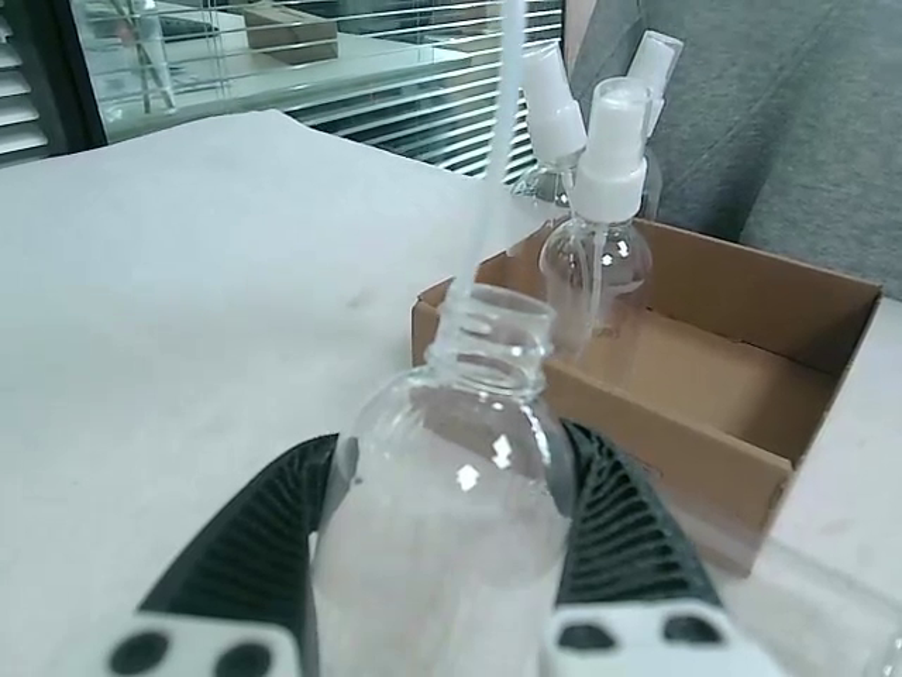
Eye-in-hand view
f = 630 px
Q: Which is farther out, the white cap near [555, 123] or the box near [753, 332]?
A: The box.
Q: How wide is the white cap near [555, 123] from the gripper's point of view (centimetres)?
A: 1.8 cm.
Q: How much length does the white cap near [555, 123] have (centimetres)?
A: 4.2 cm.
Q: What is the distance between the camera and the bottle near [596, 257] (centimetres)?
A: 22.4 cm.
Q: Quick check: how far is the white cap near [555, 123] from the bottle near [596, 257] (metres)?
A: 0.067 m.
